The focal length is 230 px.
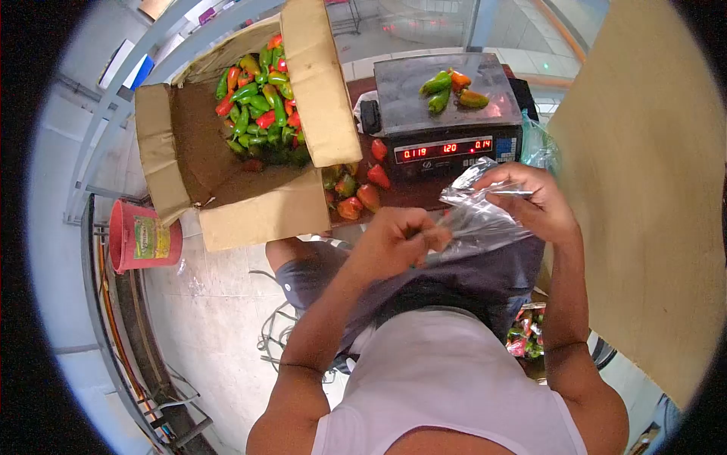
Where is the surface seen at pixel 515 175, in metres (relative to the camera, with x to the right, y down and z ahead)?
(0.141, -0.043, 0.222)

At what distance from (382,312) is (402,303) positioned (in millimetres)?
47

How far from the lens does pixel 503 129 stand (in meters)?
0.488

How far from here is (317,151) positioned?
335 mm

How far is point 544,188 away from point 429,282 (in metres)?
0.314

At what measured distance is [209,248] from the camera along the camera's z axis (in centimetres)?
38.8

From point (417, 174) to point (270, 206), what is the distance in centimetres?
34.4

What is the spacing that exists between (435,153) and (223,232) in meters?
0.494

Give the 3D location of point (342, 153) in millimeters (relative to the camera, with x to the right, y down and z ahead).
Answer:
(-63, -89, 326)

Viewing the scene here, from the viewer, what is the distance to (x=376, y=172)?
56.7 centimetres

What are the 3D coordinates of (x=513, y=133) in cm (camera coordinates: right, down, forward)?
(31.8, -20.2, 49.3)

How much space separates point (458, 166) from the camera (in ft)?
1.795

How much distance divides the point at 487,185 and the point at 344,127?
202 mm

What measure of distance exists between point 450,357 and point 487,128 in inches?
18.91

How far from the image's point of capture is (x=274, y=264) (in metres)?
0.526

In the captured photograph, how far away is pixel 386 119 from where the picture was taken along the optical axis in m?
0.496

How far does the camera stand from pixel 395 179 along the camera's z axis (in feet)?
1.846

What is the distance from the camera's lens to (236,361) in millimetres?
1049
